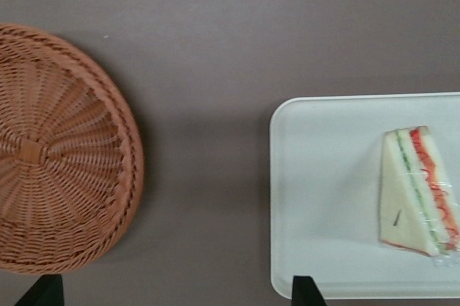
Move the end effector until it points at the round reddish-brown basket @ (18,147) — how far in each direction, sideways and vertical? Use a full sentence.
To point right at the round reddish-brown basket @ (18,147), I need to shift 22.0 centimetres left and 1.1 centimetres up.
Would the gripper still be short of the cream tray @ (328,212) after advancing 50 centimetres in the direction it points?
No.
Tell me the sideways offset of the cream tray @ (328,212) relative to the end effector. Use a full sentence.
The TCP must translate sideways to align with the cream tray @ (328,212), by 16.3 centimetres right.
To center the gripper on the sandwich @ (421,192), go left or right? Use a full sentence.
To center on the sandwich @ (421,192), the arm must translate right.
